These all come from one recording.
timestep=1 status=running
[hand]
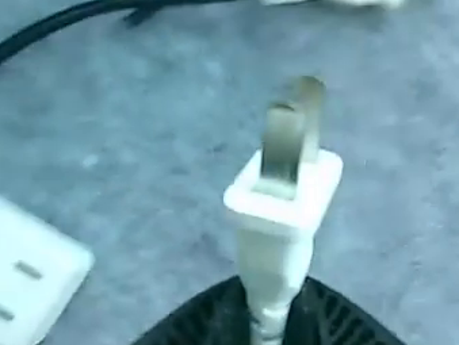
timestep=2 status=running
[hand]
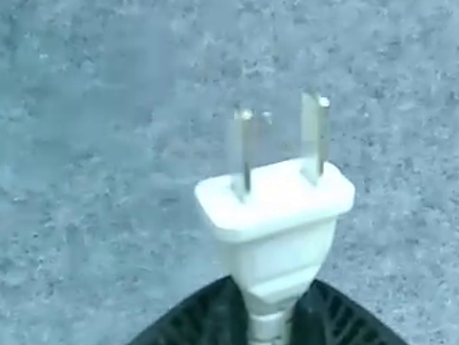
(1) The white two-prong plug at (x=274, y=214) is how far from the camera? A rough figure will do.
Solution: 10 cm
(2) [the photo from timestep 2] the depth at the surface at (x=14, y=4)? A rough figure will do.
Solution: 21 cm
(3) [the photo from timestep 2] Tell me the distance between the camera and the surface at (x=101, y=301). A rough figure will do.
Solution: 22 cm
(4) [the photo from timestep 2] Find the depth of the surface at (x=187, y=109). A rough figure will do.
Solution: 21 cm
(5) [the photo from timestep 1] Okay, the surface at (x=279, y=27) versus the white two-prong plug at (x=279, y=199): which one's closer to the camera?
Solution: The white two-prong plug at (x=279, y=199)
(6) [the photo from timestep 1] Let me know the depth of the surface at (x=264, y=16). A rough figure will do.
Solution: 18 cm
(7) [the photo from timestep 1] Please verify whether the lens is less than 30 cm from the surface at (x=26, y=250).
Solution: Yes
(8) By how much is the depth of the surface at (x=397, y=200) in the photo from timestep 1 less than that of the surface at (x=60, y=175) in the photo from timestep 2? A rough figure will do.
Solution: 5 cm
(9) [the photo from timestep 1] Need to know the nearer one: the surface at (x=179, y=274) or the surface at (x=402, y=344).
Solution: The surface at (x=402, y=344)
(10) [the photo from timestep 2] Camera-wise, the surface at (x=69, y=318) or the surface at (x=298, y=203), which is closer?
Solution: The surface at (x=298, y=203)
